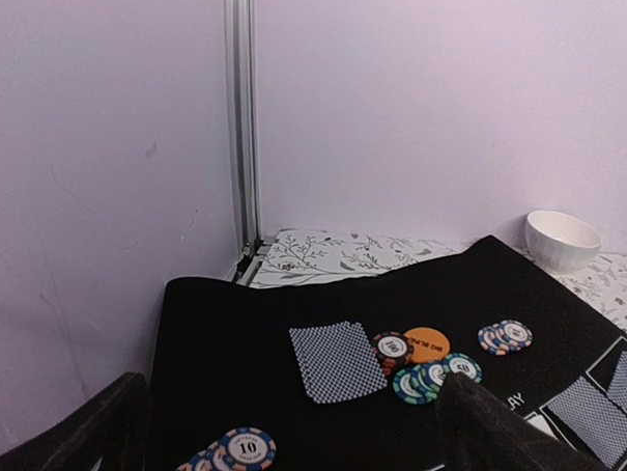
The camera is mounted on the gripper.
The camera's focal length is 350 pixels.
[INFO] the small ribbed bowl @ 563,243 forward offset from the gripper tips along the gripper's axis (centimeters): 24
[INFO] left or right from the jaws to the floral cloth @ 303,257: right
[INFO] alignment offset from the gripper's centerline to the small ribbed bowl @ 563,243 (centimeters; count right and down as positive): (33, 9)
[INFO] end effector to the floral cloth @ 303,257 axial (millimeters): 338
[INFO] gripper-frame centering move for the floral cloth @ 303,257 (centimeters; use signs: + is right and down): (1, 16)
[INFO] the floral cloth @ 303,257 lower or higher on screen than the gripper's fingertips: higher
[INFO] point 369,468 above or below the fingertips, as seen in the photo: below
